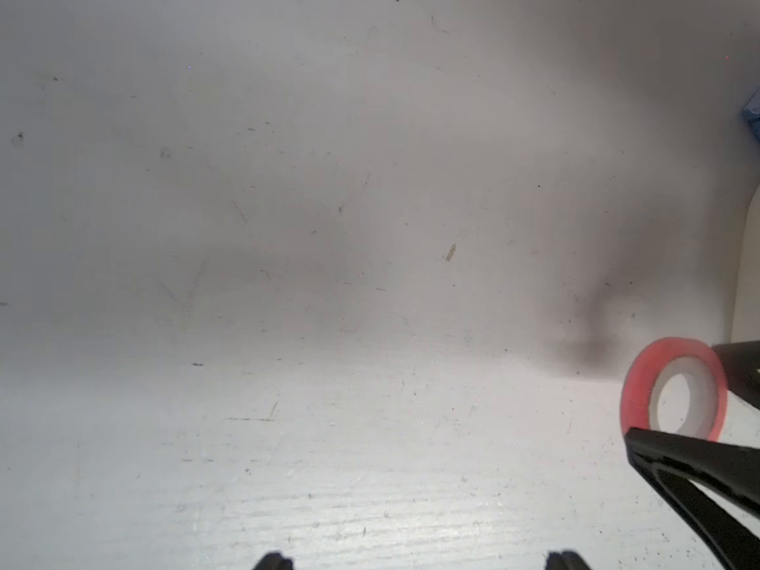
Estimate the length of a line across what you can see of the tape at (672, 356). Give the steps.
True size ≈ 3.9 cm
Edge pixels: (623, 384), (726, 391)
Size in pixels = √((726 - 623)² + (391 - 384)²) = 103 px
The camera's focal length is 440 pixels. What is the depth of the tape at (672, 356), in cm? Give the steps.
Distance = focal length × true size / size in pixels = 440 × 3.9 / 103 = 16.7 cm
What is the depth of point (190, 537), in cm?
16.8
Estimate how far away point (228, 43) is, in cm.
16.5
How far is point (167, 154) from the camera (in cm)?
16.1
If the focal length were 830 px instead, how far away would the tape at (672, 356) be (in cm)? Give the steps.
Distance = focal length × true size / size in pixels = 830 × 3.9 / 103 = 31.4 cm
